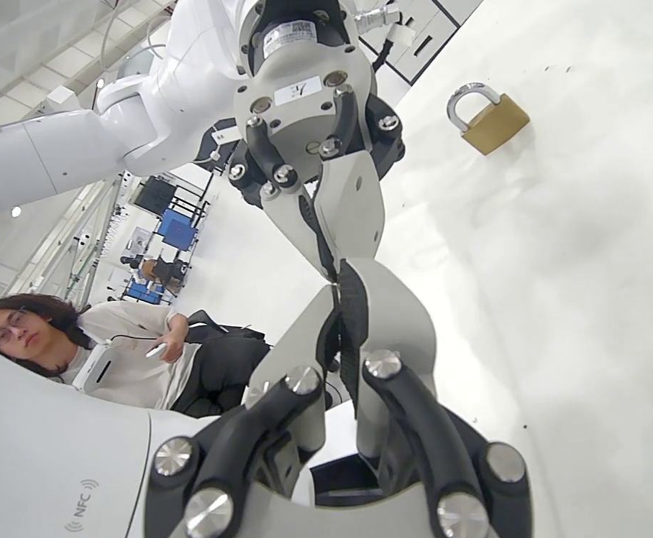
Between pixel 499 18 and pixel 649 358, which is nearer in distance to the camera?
pixel 649 358

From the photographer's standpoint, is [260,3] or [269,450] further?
[260,3]

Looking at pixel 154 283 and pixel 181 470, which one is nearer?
pixel 181 470

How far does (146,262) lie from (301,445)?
4.937 m

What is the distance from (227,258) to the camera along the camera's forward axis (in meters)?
4.093

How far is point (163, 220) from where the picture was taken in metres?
4.435

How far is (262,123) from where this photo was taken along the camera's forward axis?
15.9 cm

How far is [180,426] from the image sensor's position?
0.363 metres

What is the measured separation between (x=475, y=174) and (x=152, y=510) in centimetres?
32.1

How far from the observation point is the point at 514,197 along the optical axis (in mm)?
256

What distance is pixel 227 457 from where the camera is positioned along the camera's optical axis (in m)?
0.066

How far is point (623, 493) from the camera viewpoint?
0.135 metres

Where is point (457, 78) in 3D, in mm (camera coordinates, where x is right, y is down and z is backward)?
(152, -220, -397)

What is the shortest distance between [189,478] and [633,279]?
0.210m

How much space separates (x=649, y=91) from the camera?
197mm

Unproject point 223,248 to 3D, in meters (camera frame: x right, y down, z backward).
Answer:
(-1.283, -0.277, -4.348)

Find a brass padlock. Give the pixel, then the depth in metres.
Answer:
(491, 118), 0.279 metres

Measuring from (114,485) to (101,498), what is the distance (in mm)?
14
